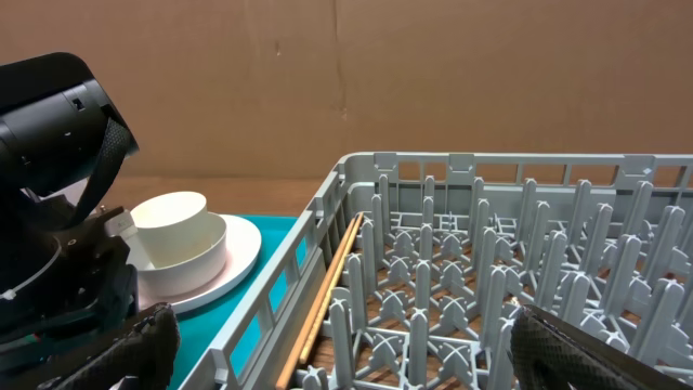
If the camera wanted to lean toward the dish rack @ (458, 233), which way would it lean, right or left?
Right
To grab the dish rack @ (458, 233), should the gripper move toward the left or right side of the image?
Right
